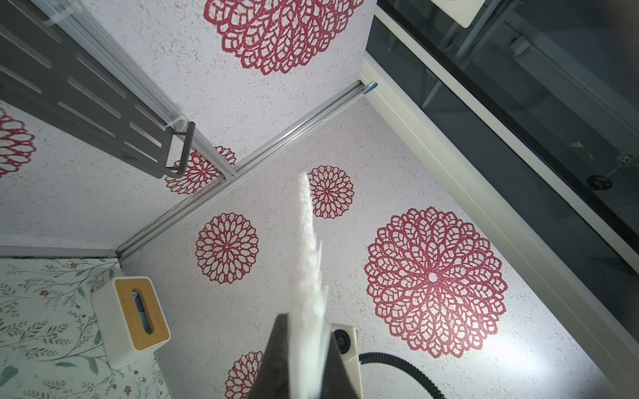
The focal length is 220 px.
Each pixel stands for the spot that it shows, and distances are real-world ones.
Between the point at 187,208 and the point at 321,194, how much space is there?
0.440 metres

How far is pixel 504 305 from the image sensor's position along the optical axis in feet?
1.853

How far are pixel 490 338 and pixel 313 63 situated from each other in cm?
78.0

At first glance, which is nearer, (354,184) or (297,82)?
(297,82)

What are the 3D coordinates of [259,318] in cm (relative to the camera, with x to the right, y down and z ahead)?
(-12.0, 33.1, 66.2)

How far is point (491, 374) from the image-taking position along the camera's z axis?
21.05 inches

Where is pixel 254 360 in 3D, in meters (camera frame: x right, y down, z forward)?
(-0.129, 0.430, 0.635)

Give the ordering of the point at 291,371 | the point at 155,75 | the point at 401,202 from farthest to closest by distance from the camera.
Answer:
the point at 401,202, the point at 155,75, the point at 291,371

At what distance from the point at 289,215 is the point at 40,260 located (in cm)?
57.9

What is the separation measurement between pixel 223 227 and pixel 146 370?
1.257ft

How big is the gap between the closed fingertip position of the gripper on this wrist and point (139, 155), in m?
0.388

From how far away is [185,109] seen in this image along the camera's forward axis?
45.6 cm

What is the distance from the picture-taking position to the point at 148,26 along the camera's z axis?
319mm

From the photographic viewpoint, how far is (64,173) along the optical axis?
1.395 ft

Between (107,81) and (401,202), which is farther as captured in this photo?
(401,202)

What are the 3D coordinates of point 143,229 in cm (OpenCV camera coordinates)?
(-50.4, 9.3, 72.3)

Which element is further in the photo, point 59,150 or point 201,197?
point 201,197

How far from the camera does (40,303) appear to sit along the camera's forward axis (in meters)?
0.437

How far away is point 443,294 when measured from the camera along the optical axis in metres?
0.593

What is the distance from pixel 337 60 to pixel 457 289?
66.3cm

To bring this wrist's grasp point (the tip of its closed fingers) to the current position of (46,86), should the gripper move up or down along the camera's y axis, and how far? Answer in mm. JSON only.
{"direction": "up", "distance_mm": 164}

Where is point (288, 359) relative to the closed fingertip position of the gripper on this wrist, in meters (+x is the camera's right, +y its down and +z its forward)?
(-0.003, -0.004, -0.025)

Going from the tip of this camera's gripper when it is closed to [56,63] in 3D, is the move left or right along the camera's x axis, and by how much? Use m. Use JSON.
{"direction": "left", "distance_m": 0.273}

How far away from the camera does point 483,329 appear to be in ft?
1.834

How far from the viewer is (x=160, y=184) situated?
0.610m

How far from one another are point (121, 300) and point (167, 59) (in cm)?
50.9

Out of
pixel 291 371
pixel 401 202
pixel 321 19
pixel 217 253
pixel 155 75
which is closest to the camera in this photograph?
pixel 291 371
